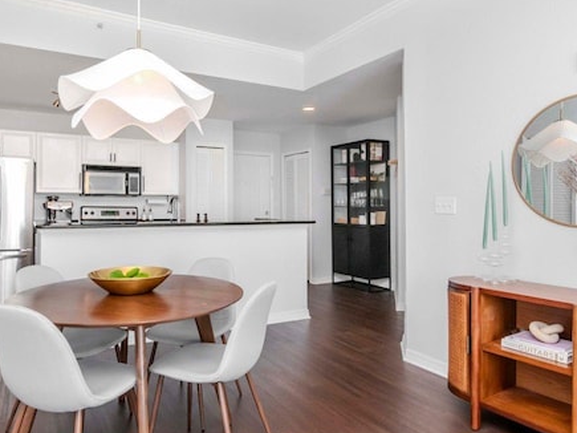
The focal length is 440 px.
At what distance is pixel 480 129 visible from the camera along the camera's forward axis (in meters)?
2.90

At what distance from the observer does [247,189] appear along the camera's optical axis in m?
7.00

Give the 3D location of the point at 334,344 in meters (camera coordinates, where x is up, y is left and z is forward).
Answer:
(-1.04, -0.36, 3.71)

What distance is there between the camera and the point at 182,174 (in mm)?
6049

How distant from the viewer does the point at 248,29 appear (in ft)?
12.4

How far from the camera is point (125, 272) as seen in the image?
2320mm

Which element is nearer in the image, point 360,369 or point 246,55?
point 360,369

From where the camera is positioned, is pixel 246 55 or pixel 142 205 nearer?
pixel 246 55

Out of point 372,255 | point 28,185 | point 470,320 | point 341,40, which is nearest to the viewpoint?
point 470,320

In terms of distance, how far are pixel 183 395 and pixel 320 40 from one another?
10.4 feet

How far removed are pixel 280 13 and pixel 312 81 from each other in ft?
3.07

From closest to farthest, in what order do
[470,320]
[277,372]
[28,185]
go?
[470,320] < [277,372] < [28,185]

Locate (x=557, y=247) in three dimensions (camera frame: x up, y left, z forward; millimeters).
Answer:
(-162, -1428, 2528)

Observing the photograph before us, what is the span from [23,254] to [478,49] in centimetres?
472

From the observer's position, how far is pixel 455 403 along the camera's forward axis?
271cm

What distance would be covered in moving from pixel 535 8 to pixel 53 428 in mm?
3459

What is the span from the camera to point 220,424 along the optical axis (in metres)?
2.36

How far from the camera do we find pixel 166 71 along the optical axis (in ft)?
6.13

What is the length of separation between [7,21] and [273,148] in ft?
15.0

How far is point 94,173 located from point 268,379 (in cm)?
382

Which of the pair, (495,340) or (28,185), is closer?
(495,340)

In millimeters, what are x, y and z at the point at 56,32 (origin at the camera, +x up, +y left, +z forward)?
(1383, 1749, 3156)

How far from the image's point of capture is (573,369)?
2057 mm
